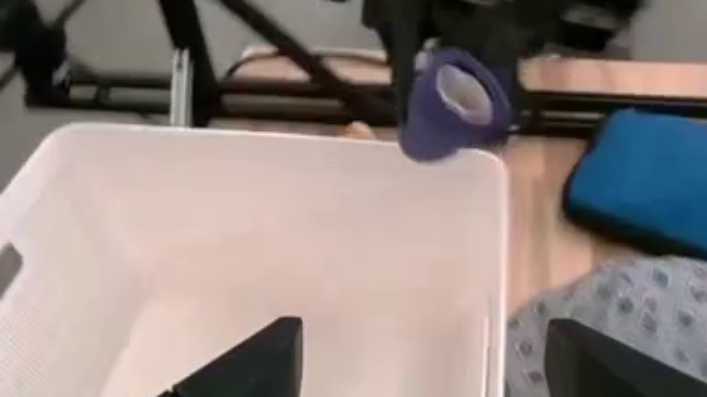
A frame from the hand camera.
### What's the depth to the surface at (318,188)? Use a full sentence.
Along the camera's viewing axis, the surface at (318,188) is 0.500 metres out.

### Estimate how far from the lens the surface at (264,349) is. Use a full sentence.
From the look of it, the surface at (264,349) is 0.089 metres from the camera.

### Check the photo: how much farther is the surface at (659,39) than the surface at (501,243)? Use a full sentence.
From the camera, the surface at (659,39) is more distant than the surface at (501,243) by 2.245 metres.

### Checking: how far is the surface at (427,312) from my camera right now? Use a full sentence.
The camera is separated from the surface at (427,312) by 0.577 metres.

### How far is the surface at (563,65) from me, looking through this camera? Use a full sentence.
The range from the camera to the surface at (563,65) is 0.903 metres.

